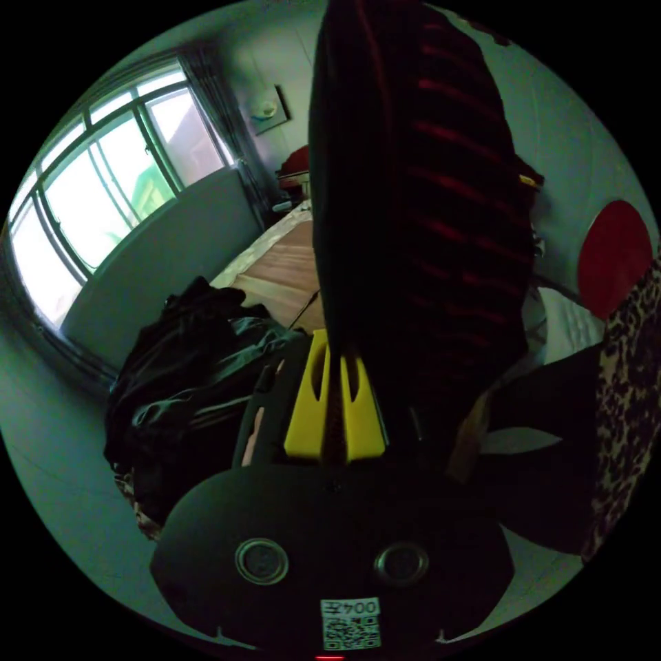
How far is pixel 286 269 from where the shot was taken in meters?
1.39

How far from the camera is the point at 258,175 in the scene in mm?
2269

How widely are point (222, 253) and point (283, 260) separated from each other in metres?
1.56

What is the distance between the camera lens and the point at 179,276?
75.69 inches

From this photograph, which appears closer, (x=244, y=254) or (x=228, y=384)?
(x=228, y=384)

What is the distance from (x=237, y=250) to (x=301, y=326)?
91.64 inches

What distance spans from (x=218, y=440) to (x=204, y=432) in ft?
0.17

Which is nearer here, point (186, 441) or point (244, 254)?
point (186, 441)

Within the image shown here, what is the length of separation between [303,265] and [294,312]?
0.46m

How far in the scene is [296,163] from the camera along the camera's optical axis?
1.95m

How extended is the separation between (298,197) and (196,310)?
2.38 m

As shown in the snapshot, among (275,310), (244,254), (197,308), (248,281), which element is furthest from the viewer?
(244,254)

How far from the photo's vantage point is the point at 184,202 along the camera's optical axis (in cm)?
160.6

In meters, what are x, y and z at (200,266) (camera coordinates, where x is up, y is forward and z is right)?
(0.927, 2.133, -1.744)

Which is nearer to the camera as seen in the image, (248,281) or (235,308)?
(235,308)

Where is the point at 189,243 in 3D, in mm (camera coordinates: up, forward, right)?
(1167, 1888, -1796)

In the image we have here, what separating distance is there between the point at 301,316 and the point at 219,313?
446 millimetres

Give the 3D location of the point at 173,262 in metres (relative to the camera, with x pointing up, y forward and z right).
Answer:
(0.895, 1.796, -1.934)

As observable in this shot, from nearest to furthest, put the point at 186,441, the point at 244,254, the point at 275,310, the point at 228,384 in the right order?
the point at 186,441 → the point at 228,384 → the point at 275,310 → the point at 244,254

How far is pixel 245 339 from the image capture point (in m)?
0.74

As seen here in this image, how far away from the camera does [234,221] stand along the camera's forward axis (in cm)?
233.9

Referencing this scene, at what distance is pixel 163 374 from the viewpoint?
512 mm

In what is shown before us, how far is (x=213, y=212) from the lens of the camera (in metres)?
2.00
